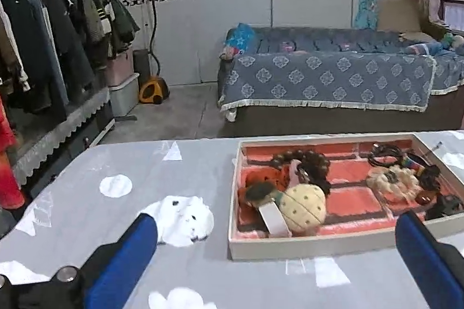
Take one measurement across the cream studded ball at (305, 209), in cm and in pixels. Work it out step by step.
Actual size: about 5.4 cm
Edge pixels: (280, 211), (325, 208)
Apparent size = sqrt((325 - 280)^2 + (211 - 208)^2) = 45 px
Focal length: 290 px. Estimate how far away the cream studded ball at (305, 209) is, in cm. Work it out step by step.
Depth = focal length * actual size / apparent size = 290 * 5.4 / 45 = 34.8 cm
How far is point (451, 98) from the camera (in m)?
1.769
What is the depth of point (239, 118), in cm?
166.8
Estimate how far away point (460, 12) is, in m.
2.794
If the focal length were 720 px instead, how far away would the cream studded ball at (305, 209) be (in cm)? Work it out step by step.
Depth = focal length * actual size / apparent size = 720 * 5.4 / 45 = 86.4 cm
